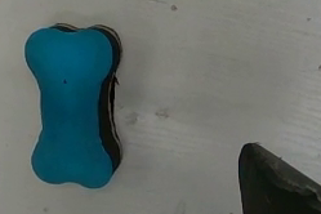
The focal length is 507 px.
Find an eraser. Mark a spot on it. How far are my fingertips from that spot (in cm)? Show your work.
Where the fingertips would meet: pixel (114, 153), depth: about 14.9 cm
Eraser: pixel (70, 105), depth: about 21.9 cm
Ahead = object depth - fingertip depth = 21.9 - 14.9 = 7.0 cm
Right of the fingertips: about -2.2 cm
Down from the fingertips: about -1.3 cm
Distance = sqrt(ahead^2 + right^2 + down^2) = sqrt(7.0^2 + (-2.2)^2 + (-1.3)^2) = 7.5 cm
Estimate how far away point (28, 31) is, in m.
0.237
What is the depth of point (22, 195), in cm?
26.2
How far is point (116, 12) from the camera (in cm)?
22.6
